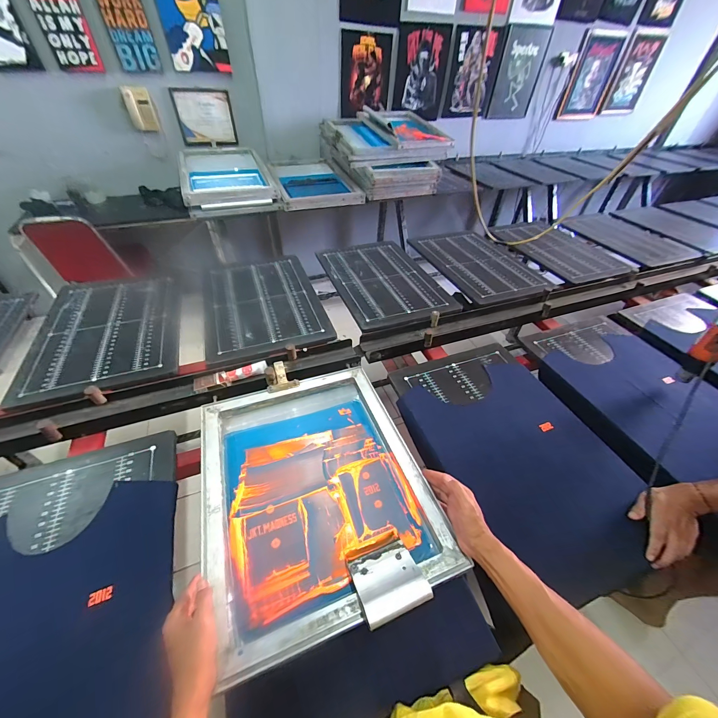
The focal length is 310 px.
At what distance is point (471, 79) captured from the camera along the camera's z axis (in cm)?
199.2

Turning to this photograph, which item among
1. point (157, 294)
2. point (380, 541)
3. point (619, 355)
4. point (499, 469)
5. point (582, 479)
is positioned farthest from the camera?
point (157, 294)

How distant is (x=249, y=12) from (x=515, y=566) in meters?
2.386

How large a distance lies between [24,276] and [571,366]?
2872mm

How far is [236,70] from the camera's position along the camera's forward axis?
1663mm

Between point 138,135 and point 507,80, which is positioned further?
point 507,80

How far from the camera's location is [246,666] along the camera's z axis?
16.41 inches

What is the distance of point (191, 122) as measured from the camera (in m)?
1.748

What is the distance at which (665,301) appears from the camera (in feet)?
3.803

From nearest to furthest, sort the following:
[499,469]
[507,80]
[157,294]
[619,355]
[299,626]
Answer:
1. [299,626]
2. [499,469]
3. [619,355]
4. [157,294]
5. [507,80]

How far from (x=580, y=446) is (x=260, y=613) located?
74.7cm

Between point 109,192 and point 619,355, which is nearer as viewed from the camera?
point 619,355

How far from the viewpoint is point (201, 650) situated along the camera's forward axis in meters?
0.378

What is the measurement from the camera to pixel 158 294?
43.16 inches

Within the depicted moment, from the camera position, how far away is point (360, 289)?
1151 mm

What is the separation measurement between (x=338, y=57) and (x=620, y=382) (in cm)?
218.7

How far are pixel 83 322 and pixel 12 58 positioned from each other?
4.797 feet

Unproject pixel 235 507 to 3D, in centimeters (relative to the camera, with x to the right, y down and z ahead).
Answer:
(-23.6, 28.4, 59.1)

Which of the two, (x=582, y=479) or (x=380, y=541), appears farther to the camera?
(x=582, y=479)

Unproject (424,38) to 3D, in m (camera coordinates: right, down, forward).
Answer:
(0.385, -1.889, 1.819)

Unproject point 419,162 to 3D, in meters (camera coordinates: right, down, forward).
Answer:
(0.348, -1.132, 1.780)

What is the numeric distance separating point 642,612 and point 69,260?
2890 mm

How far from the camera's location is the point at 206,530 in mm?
541
